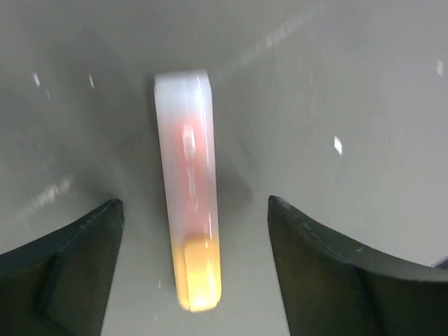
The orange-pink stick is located 11 millimeters from the end effector's fingertips.
